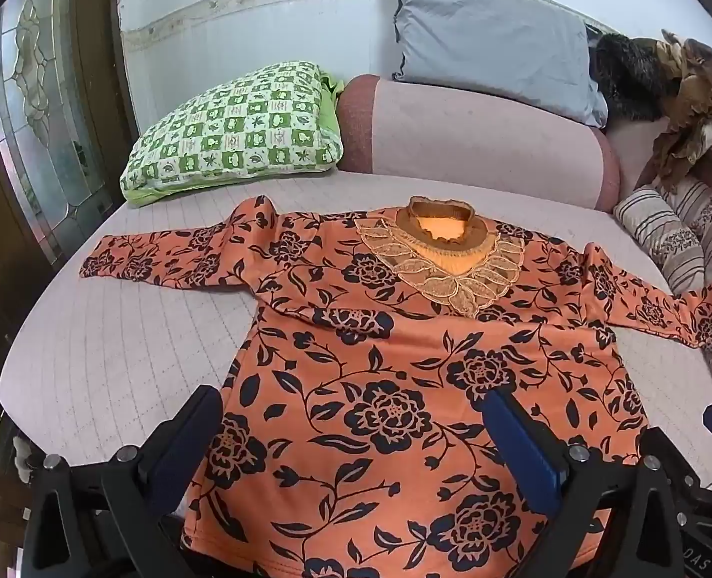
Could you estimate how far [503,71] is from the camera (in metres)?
0.569

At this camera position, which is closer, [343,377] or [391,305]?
[343,377]

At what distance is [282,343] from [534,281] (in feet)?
1.143

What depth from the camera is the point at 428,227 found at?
0.467 m

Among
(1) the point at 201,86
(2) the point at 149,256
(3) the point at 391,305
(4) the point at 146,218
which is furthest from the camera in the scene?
(1) the point at 201,86

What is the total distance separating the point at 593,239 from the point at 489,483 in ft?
1.800

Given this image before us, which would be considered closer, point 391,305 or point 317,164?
point 391,305

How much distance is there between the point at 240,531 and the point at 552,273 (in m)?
0.495

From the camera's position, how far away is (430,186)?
0.616 m

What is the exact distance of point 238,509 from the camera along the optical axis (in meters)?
0.182

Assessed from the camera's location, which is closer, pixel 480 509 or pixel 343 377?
pixel 480 509

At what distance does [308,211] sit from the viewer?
1.692 feet

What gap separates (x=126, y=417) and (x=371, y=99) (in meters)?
0.756

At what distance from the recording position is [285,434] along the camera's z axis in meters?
0.230

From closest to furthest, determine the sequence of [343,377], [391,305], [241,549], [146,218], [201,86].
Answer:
[241,549]
[343,377]
[391,305]
[146,218]
[201,86]

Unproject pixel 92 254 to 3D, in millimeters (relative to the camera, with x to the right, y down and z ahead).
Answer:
(-492, -69, 414)

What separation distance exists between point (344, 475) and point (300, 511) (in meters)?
0.046

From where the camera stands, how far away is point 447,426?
0.236 m

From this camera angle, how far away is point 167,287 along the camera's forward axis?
0.369 m

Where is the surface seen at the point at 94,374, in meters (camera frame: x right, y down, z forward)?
(-0.312, 0.100, 0.256)

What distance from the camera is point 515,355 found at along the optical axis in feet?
0.940

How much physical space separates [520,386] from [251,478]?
25.7cm

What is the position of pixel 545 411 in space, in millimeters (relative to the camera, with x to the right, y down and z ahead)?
(184, 116, 237)
